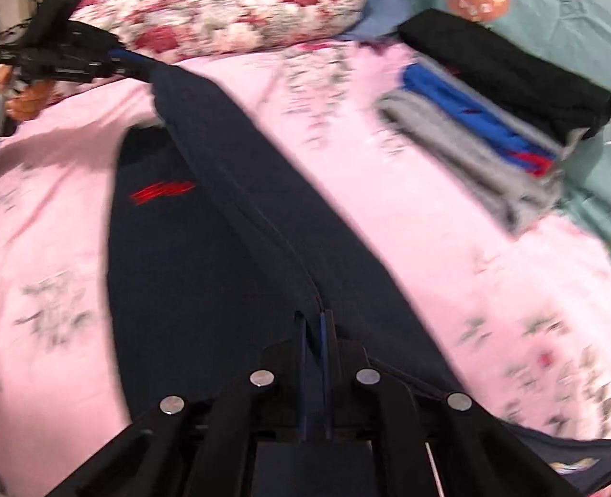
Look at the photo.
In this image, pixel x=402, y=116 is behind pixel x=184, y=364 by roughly 14 centimetres.
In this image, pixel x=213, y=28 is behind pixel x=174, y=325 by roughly 20 centimetres.
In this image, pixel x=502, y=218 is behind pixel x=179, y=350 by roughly 10 centimetres.
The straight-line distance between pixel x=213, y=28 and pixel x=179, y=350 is 51 centimetres.
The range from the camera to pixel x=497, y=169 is 26 centimetres.
